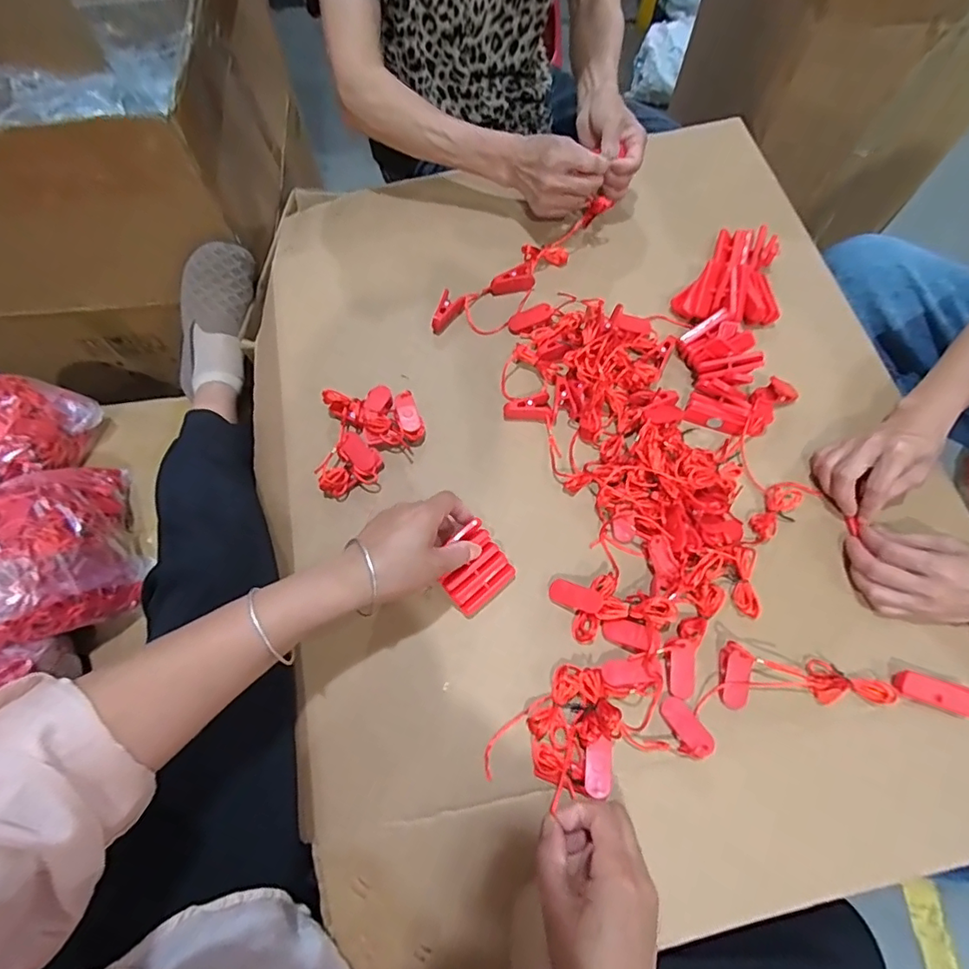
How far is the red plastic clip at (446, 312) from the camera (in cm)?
57.8
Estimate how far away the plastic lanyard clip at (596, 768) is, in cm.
40.9
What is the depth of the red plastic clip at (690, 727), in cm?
42.3
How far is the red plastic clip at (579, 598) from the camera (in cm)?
46.3
